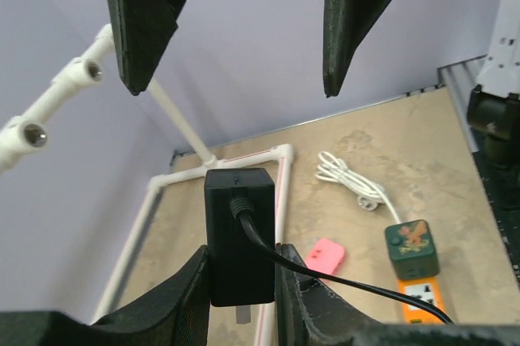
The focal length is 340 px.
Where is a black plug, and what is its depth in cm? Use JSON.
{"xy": [239, 187], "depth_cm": 11.6}
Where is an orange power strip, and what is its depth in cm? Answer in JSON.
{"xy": [421, 288], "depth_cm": 45.1}
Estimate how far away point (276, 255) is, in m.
0.11
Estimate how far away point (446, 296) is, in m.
0.46
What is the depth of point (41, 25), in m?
0.72
